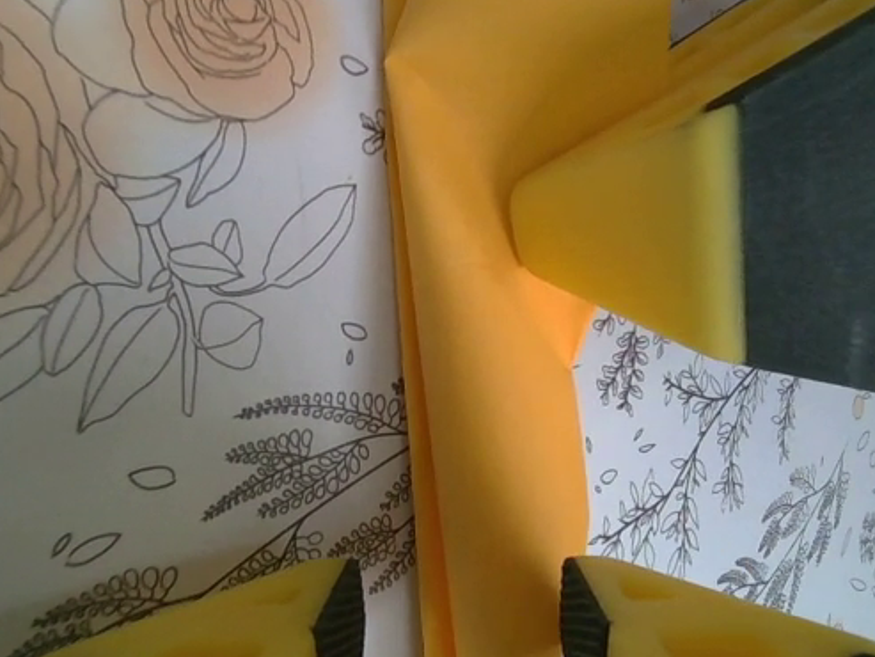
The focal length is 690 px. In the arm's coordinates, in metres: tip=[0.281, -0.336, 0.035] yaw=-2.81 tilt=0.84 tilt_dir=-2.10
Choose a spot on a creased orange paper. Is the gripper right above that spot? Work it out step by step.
Creased orange paper: pixel (528, 11)
Going straight down, the gripper lands at: (384, 559)
Gap right in the picture ≈ 0.012 m
Gap up in the picture ≈ 0.084 m
Picture right, in the arm's axes = (cos(yaw), sin(yaw)) = (cos(-2.81), sin(-2.81)) = (-0.946, -0.326)
Picture up, in the arm's axes = (-sin(yaw), cos(yaw)) = (0.326, -0.946)
Move = gap right × picture right + gap up × picture up = 0.012 × (-0.946, -0.326) + 0.084 × (0.326, -0.946) = (0.016, -0.083) m
Goal = tip + move = (0.281, -0.336) + (0.016, -0.083) = (0.297, -0.419) m
Distance to move = √(0.016² + (-0.083)²) = 0.085 m
Lined up (within 0.02 m)? 0.085 ≥ 0.02, so no
